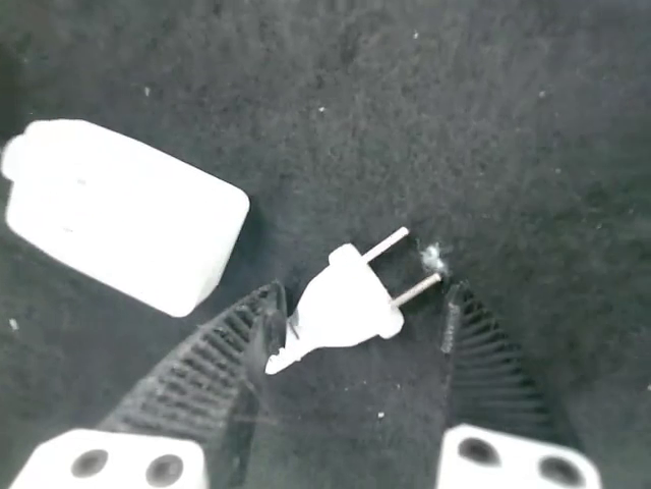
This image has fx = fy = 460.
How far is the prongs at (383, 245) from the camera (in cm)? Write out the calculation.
Actual size ≈ 1.3 cm
Edge pixels: (364, 260), (407, 229)
Apparent size = √((407 - 364)² + (260 - 229)²) = 53 px
Distance = focal length × actual size / apparent size = 460 × 1.3 / 53 = 11.3 cm
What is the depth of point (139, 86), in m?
0.11
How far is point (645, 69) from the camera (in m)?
0.10
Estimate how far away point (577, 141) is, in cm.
10.6
